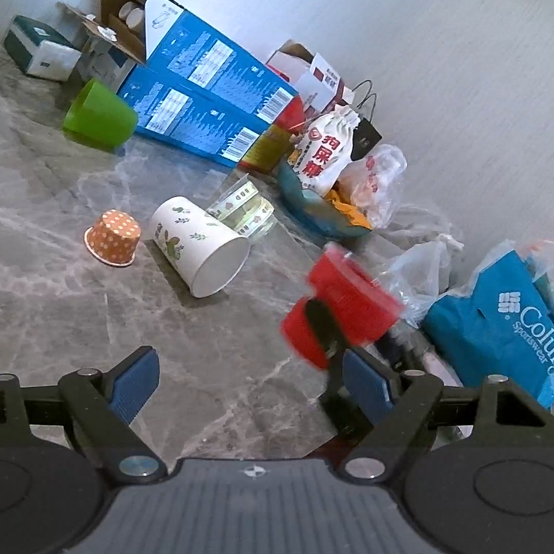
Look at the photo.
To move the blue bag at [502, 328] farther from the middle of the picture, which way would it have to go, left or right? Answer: right
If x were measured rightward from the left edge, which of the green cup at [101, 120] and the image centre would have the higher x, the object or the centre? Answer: the centre
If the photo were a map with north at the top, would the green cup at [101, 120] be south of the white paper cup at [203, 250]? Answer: no
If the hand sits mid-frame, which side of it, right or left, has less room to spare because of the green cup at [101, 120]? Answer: left
